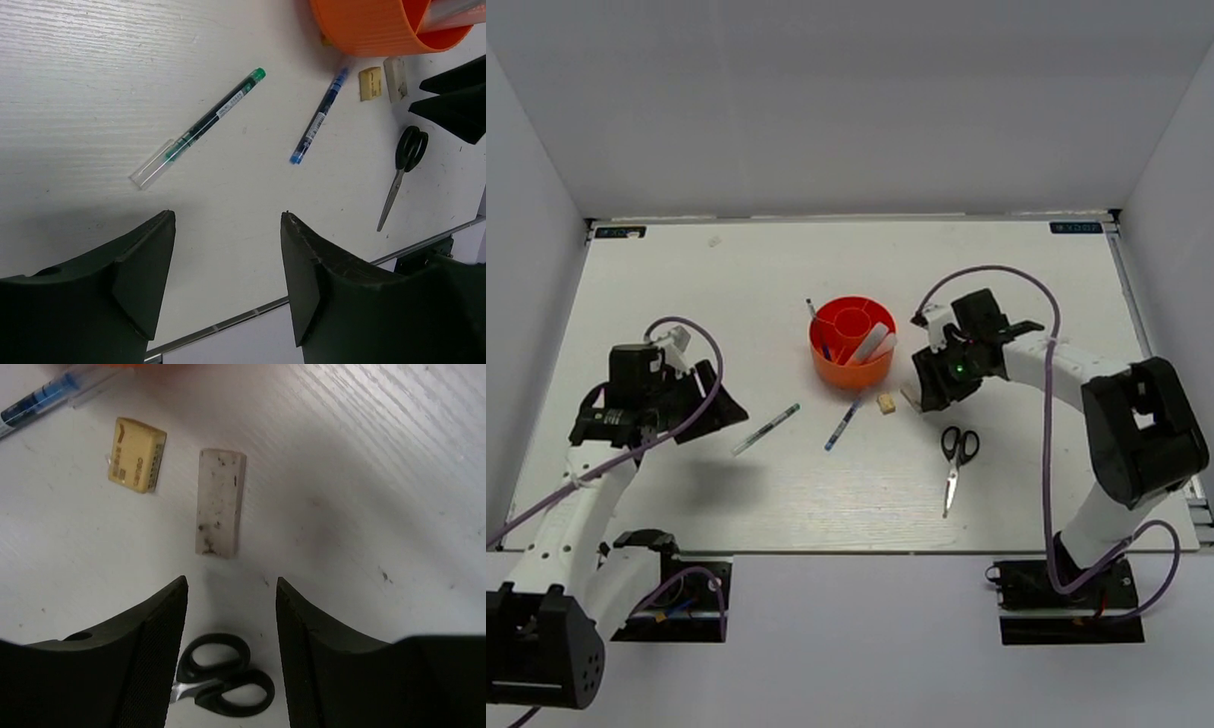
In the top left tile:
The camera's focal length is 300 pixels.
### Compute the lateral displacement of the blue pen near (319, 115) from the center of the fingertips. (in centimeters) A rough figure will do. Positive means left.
-9

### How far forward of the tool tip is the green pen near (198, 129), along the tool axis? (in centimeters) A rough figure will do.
10

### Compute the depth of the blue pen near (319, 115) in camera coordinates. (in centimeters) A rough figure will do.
30

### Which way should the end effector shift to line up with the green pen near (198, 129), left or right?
left

